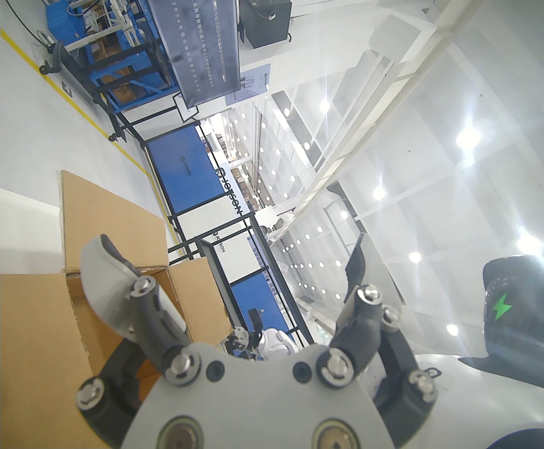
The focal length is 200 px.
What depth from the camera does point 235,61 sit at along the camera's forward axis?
2318 millimetres

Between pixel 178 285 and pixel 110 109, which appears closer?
pixel 178 285

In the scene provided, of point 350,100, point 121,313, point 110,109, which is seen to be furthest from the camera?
point 350,100

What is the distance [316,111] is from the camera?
16.033 feet

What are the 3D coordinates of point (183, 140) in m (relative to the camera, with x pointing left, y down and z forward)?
(1.304, -1.493, 3.440)

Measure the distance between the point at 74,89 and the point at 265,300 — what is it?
3.388 meters

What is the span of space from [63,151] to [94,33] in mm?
1668

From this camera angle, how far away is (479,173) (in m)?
3.372

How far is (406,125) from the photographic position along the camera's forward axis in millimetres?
4076

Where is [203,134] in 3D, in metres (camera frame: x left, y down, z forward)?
(0.977, -1.615, 3.476)

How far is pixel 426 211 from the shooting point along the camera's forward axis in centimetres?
419.7

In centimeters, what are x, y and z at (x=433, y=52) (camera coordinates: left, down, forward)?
(-323.3, -327.4, 339.2)

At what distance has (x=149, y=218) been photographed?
43.3cm

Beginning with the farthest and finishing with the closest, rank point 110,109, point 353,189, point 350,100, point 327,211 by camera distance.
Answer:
1. point 327,211
2. point 353,189
3. point 350,100
4. point 110,109

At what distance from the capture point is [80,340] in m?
0.191

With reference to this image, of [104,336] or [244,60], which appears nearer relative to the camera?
[104,336]

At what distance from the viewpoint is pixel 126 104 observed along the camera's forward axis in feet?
8.382

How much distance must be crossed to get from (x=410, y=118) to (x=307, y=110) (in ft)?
7.329

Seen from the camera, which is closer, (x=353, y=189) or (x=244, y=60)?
(x=244, y=60)

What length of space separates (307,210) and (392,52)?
4687mm

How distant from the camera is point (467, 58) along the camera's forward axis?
3.042 meters

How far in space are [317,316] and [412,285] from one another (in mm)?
3002

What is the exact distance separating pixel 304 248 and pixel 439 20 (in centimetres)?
639.9
